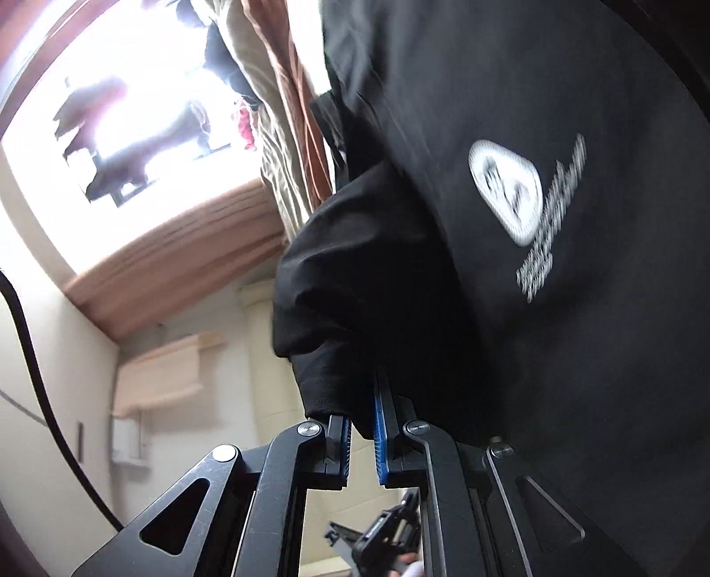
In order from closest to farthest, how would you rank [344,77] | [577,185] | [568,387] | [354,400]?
[577,185], [568,387], [354,400], [344,77]

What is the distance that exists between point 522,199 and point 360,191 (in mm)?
78

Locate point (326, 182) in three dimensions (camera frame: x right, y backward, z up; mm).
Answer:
(-64, -512, 250)

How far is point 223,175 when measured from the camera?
135.4 centimetres

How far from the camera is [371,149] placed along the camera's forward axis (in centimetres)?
15.3

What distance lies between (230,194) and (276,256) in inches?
19.78

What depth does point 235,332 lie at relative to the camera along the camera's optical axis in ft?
5.739

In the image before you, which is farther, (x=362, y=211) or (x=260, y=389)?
(x=260, y=389)

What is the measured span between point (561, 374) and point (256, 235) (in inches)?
62.17

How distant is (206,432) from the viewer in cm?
133.7

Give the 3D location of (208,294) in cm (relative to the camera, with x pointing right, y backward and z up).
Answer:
(-98.3, -161.6, 7.9)

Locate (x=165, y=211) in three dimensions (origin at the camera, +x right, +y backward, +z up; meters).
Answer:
(-1.114, -1.230, 0.552)

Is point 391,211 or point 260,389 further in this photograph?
point 260,389

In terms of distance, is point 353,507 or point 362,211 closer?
point 362,211

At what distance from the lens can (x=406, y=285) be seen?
113 mm

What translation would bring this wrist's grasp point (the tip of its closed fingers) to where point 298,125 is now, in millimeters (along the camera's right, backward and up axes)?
(-124, -336, 408)

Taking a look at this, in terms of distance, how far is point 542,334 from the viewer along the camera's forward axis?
0.250ft

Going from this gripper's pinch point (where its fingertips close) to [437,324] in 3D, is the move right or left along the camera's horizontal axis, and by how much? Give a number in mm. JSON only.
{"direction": "right", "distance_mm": 34}

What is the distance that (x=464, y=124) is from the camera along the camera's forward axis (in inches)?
2.95

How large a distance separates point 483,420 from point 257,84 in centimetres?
74.6

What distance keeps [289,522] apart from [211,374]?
6.082 feet

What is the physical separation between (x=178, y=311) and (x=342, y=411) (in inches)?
77.59

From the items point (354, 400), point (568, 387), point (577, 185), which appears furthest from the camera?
point (354, 400)

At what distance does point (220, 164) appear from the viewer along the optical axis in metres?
1.664

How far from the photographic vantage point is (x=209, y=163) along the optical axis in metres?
1.759

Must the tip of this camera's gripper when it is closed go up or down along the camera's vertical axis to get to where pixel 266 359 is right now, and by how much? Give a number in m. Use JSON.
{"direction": "down", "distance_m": 0.258}

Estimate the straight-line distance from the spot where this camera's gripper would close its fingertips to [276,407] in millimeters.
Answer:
1297
